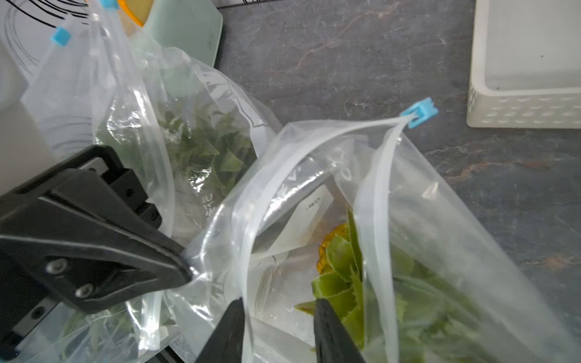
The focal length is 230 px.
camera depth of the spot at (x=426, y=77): 13.5 in
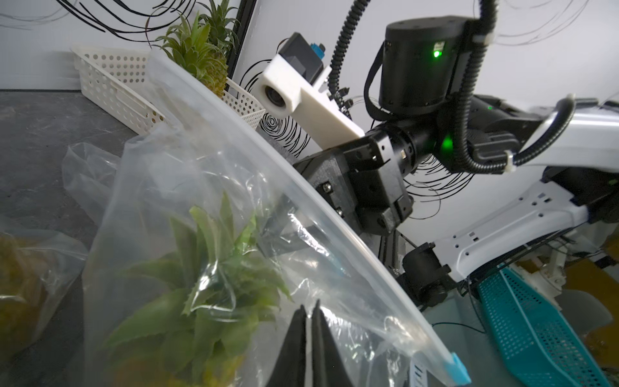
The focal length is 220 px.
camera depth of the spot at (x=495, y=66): 20.3 in
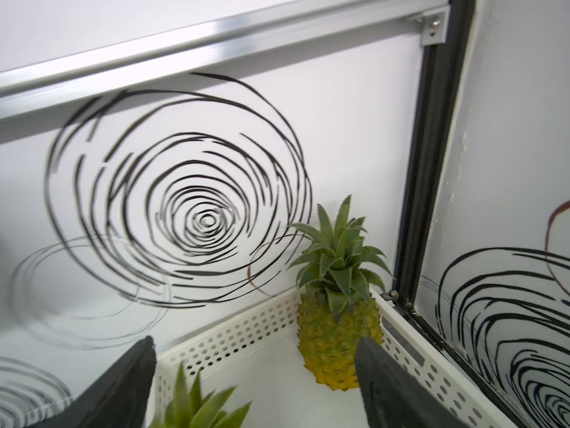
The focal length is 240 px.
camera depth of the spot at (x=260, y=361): 15.2 in
